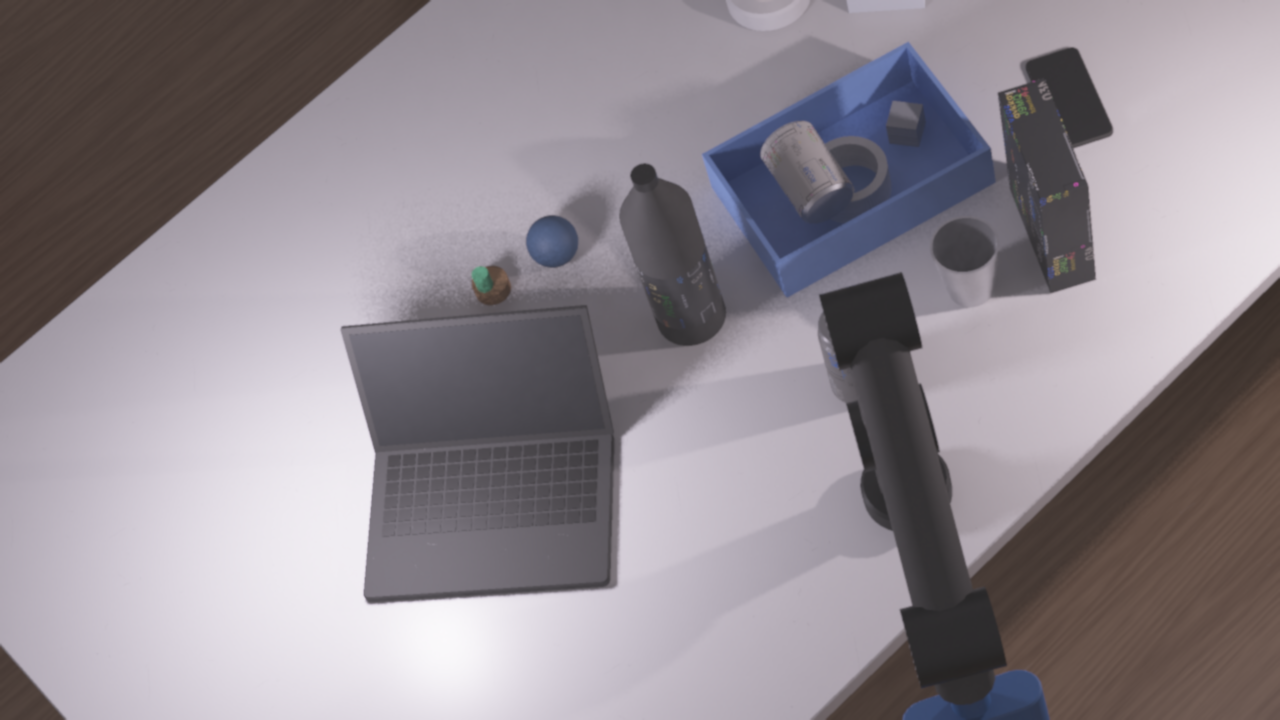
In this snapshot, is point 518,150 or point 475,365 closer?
point 475,365

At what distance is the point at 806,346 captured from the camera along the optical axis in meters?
3.11

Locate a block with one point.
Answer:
(905,124)

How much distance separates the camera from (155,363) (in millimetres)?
3292

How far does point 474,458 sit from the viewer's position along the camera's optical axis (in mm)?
3111

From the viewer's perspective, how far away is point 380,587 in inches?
119.93

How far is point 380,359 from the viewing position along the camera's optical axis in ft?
10.05

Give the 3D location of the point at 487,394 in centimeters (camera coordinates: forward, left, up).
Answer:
(307.6, 18.4, -4.2)

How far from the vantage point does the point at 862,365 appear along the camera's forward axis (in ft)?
8.34

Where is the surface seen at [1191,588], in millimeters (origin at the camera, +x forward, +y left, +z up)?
(3750, -810, -335)

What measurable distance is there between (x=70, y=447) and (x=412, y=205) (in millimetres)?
537

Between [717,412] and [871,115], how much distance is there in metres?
0.46

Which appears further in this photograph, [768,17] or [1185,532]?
[1185,532]

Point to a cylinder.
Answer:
(482,279)

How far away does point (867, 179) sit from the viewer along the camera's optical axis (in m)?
3.22

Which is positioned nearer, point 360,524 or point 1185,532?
point 360,524

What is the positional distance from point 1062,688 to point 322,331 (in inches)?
48.23

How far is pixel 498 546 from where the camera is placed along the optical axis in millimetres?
3043

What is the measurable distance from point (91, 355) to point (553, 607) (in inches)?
29.52
